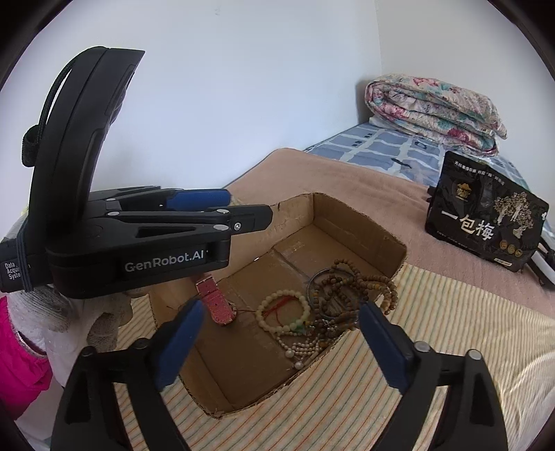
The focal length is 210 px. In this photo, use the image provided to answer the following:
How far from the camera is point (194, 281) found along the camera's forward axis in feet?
0.814

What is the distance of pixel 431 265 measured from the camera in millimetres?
256

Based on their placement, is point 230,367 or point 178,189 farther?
point 230,367

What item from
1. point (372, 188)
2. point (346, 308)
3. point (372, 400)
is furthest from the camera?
point (372, 188)

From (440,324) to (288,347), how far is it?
0.185 meters

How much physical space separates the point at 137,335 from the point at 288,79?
2.253 feet

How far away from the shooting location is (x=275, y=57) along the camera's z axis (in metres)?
0.415

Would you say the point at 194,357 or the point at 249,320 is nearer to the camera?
the point at 194,357

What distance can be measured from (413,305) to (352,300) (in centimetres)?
8.2

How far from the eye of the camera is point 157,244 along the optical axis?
0.221 ft

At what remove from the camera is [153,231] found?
0.244 feet

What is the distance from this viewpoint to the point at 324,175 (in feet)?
1.541

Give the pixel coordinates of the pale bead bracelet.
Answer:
(283, 312)

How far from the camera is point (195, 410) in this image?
15.8cm

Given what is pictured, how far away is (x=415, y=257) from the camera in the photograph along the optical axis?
0.889ft

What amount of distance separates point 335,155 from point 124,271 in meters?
0.640

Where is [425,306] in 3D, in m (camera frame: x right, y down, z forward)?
(0.182, 0.082, 0.211)

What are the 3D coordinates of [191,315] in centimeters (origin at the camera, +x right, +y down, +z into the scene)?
(-4.1, 3.5, 9.1)
